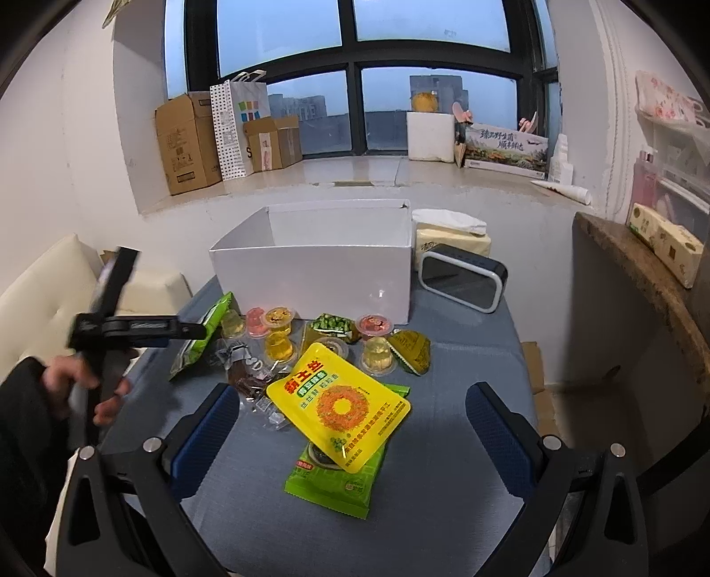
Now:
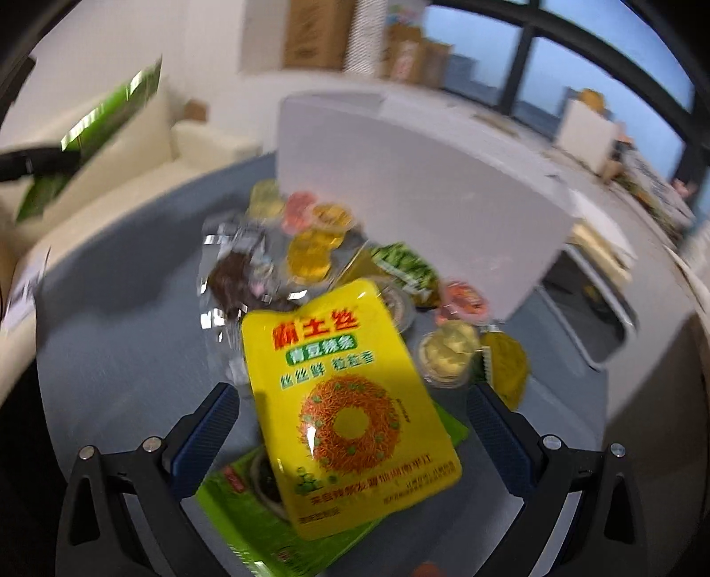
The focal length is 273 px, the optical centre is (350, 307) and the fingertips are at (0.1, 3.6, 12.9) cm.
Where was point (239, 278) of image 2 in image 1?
[246, 375]
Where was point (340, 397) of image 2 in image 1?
[331, 398]
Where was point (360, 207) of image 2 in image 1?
[291, 304]
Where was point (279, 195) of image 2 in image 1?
[239, 317]
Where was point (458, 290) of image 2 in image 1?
[367, 321]
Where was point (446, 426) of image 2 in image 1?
[392, 389]
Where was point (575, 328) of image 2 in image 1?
[462, 297]
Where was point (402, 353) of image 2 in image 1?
[352, 367]
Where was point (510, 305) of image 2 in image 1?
[402, 312]
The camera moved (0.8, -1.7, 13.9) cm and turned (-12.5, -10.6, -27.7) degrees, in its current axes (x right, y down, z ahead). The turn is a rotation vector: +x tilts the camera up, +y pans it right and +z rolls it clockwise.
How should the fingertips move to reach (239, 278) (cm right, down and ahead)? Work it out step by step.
Same point in image 1: (246, 375)
Lens distortion: too large to triangulate
Depth ≈ 19.3 cm
Right of the camera ≈ -8.3 cm
Down from the camera ≈ -2.2 cm
From the fingertips = (right, down, depth) - fingertips = (-8.3, -2.2, 19.3) - (0.1, 3.6, 12.9) = (-8.4, -5.8, 6.4) cm
Between the fingers? no
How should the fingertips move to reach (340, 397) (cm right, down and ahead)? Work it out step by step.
Same point in image 1: (331, 398)
Lens distortion: small
Corrected for the turn = (331, 398) rotated by (12.5, 10.6, 27.7) degrees = (355, 331)
Disparity in y = 331 - 397 = -66 px
Pixels from centre = 331 - 307 = 24 px
Depth = (focal length · move down - pixels from centre · move ahead) / disparity = (273 · (-1.7) - 24 · 13.9) / (-66) = (-464.1 - 333.6) / (-66) = -797.7 / (-66) = 12.1 cm
Right of the camera = (x - centre x) · depth / focal length = (340 - 350) · 12.1 / 273 = -0.4 cm
Down from the camera = (y - centre y) · depth / focal length = (397 - 307) · 12.1 / 273 = 4.0 cm
From the fingertips = (right, down, depth) - fingertips = (-0.4, 4.0, 12.1) - (0.1, 3.6, 12.9) = (-0.5, 0.4, -0.8) cm
Between the fingers? yes
